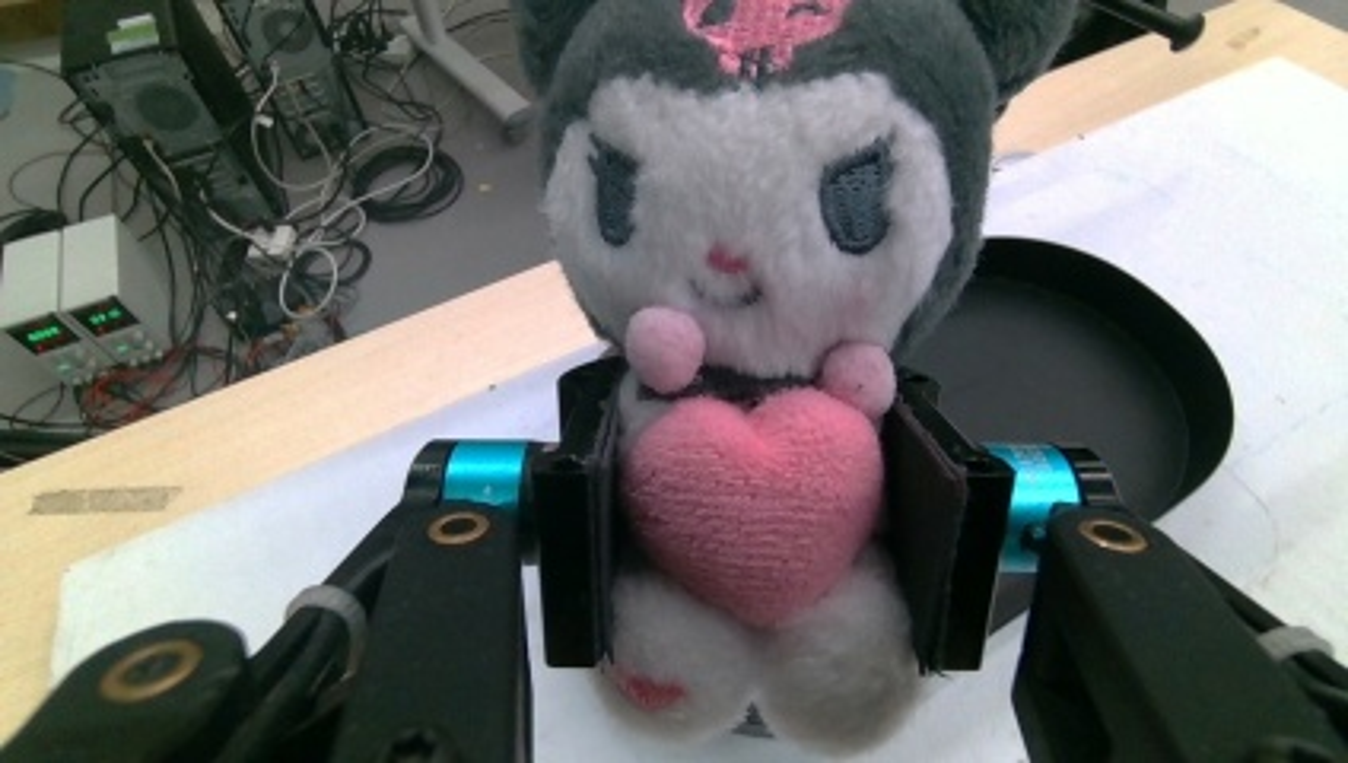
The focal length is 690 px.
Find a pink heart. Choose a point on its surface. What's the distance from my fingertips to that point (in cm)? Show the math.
Where the fingertips would meet: pixel (733, 427), depth ≈ 11.4 cm
Pink heart: pixel (751, 484), depth ≈ 6.8 cm
Ahead = object depth − fingertip depth = 6.8 − 11.4 = -4.6 cm
Right of the fingertips ≈ -0.2 cm
Down from the fingertips ≈ 0.3 cm
Distance = √(ahead² + right² + down²) = √((-4.6)² + (-0.2)² + 0.3²) = 4.6 cm
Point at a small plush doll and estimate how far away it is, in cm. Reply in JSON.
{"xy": [770, 125], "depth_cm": 6.0}
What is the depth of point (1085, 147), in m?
0.436
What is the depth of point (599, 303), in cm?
7.3
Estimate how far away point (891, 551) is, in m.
0.083
